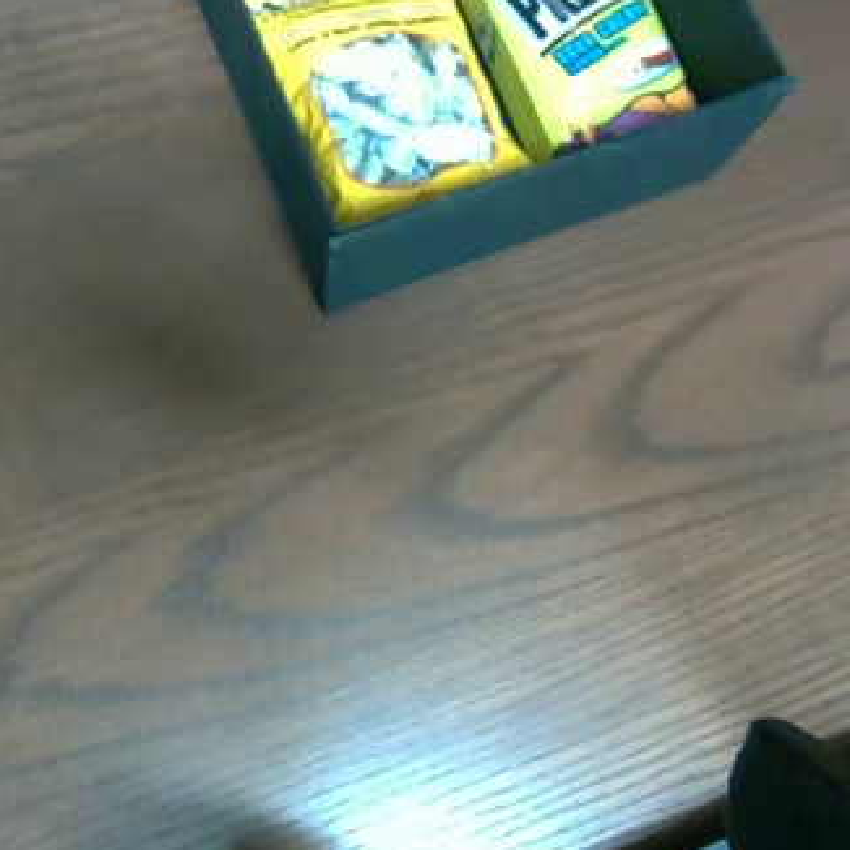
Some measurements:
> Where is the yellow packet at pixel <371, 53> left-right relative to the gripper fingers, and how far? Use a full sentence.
Compared with the fingertips, the yellow packet at pixel <371, 53> sits off to the side by 1.6 centimeters right.
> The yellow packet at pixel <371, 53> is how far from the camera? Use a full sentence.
Along the camera's viewing axis, the yellow packet at pixel <371, 53> is 37.4 centimeters out.
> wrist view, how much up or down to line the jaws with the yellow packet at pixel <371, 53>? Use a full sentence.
In the wrist camera image, the vertical offset of the yellow packet at pixel <371, 53> from the gripper's pointing line is 7.1 centimeters up.
